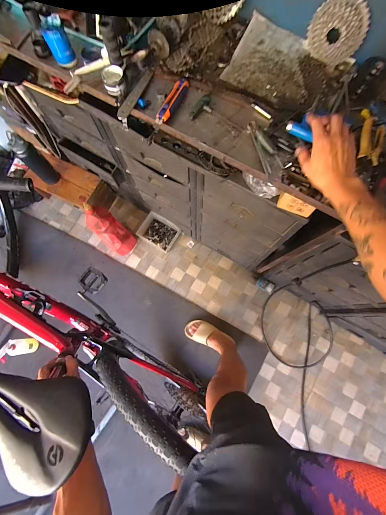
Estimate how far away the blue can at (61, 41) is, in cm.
64.0
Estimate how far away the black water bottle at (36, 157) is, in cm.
119.5
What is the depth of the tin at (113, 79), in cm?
62.5
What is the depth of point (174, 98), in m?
0.62
